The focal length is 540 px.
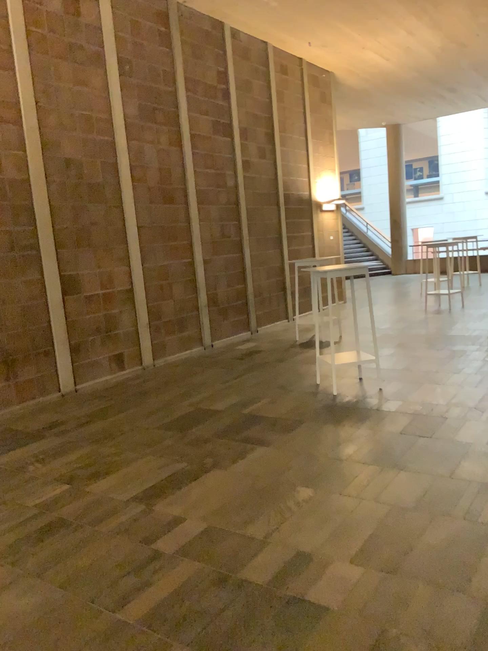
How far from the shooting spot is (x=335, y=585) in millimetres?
2297

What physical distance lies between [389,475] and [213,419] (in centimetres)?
175

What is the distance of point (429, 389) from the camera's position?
15.9 feet

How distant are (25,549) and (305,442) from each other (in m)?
1.95

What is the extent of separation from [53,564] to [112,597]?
46 centimetres

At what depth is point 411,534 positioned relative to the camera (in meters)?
2.63

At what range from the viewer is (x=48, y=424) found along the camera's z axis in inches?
187

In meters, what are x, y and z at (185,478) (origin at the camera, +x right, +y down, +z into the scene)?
(-0.38, 0.99, 3.50)

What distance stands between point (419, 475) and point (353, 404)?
1.46m

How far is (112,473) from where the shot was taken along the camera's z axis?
12.1ft

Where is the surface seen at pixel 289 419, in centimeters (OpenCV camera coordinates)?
(37, 79, 445)

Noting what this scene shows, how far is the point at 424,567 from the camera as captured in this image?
7.77ft

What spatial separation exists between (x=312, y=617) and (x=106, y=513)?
1.45 meters

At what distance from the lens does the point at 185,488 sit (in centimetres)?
335

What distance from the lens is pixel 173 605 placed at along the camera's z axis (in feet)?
7.40

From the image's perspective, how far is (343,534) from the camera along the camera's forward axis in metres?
2.68

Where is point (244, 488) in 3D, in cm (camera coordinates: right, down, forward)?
(-1, 99, 328)
